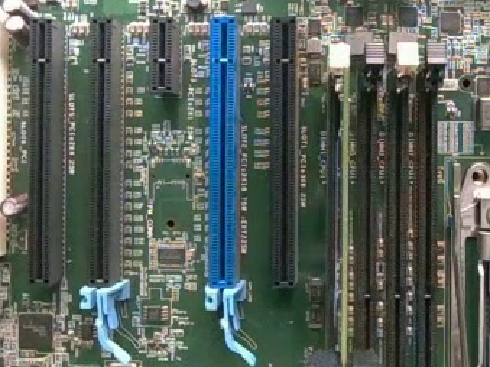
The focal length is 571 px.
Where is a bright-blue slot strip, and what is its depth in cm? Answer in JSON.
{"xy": [223, 161], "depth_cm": 19.1}
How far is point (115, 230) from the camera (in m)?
0.195
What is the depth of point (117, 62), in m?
0.195
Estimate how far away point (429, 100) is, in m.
0.196
